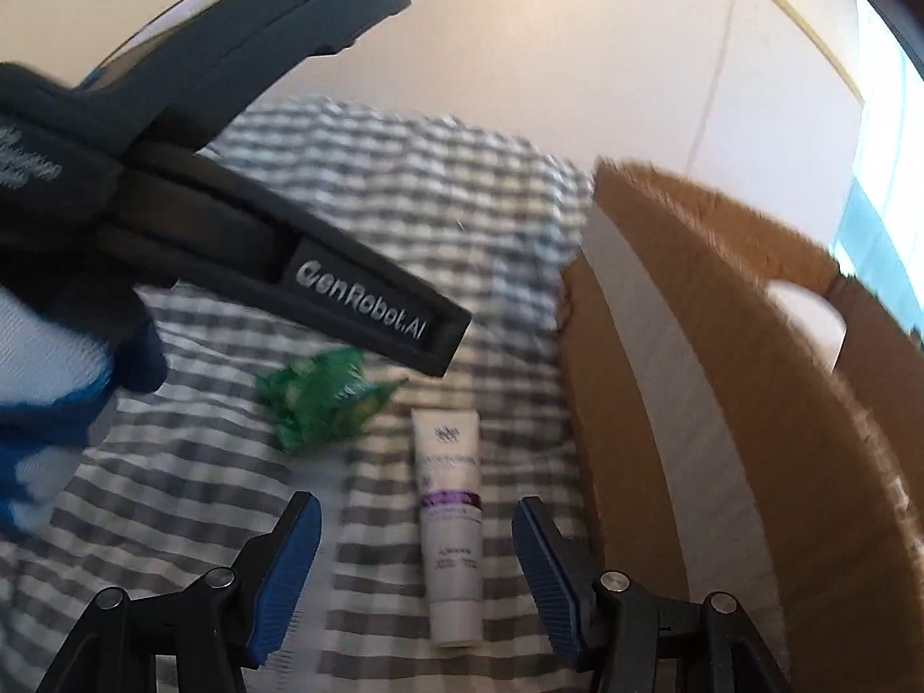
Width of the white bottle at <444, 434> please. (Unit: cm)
Around 2.5 centimetres

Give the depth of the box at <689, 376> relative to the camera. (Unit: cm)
Around 9.8 centimetres

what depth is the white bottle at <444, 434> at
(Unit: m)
Around 0.189 metres

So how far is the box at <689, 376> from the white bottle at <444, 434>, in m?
Around 0.116 metres

